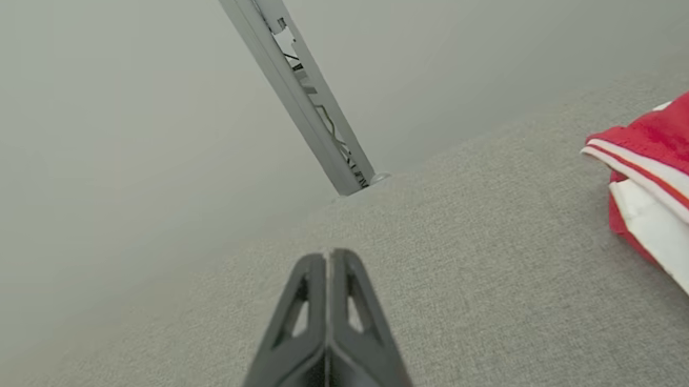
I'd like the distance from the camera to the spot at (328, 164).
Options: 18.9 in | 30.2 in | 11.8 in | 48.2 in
30.2 in
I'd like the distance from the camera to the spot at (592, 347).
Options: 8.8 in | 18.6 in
8.8 in
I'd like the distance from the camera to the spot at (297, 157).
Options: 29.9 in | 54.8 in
29.9 in
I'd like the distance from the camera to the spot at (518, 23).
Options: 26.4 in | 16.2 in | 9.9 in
26.4 in
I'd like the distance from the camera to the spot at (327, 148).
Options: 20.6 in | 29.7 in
29.7 in
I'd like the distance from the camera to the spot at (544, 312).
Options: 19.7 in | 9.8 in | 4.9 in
9.8 in
